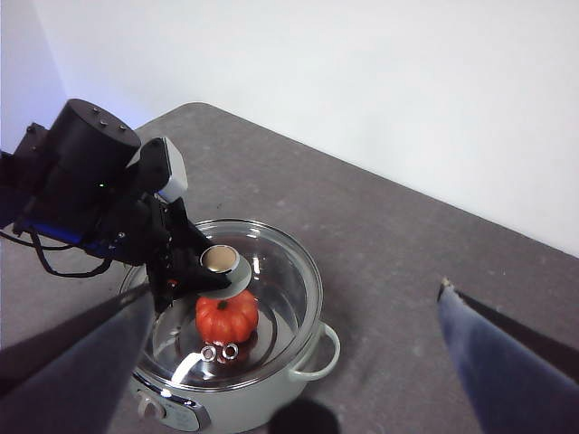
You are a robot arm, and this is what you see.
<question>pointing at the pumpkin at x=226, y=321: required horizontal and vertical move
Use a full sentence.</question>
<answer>The planar move that aligns the end effector with the pumpkin at x=226, y=321 is 8.3cm to the left and 22.4cm down.</answer>
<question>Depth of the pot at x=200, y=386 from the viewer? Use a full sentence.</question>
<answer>The z-distance from the camera to the pot is 40.3cm.</answer>
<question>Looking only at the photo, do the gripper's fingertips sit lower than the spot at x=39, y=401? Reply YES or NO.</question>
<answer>NO.</answer>
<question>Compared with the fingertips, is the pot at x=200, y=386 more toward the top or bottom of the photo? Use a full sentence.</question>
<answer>The pot at x=200, y=386 is closer to the bottom edge than the fingertips.</answer>
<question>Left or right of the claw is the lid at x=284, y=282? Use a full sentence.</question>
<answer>From the hand's current position, the lid at x=284, y=282 is to the left.</answer>
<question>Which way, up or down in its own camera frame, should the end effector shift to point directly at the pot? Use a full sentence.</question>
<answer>The gripper, to aim squarely at the pot, must move in the image down.</answer>
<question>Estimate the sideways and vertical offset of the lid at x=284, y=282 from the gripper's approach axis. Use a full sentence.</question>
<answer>To center the lid at x=284, y=282 on the tool axis, the gripper moves 1.6cm to the left and 21.3cm down.</answer>
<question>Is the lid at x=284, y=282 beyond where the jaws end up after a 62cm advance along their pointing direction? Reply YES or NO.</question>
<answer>NO</answer>
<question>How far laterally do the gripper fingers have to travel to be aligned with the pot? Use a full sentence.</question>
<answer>I need to move sideways to line up with the pot, and the move is 9.4cm to the left.</answer>
